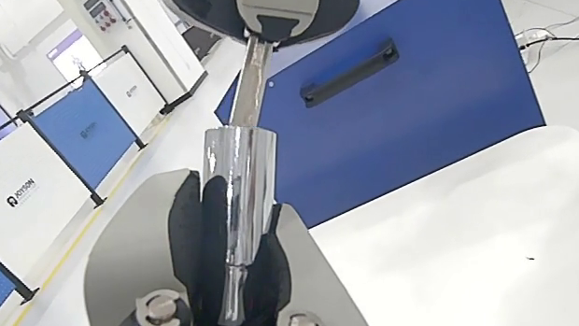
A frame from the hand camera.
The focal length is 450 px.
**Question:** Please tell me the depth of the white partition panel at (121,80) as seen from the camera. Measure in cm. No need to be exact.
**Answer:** About 613cm

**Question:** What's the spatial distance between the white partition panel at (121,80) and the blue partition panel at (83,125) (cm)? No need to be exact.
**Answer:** About 134cm

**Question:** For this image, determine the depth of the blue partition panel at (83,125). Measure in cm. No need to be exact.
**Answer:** About 510cm

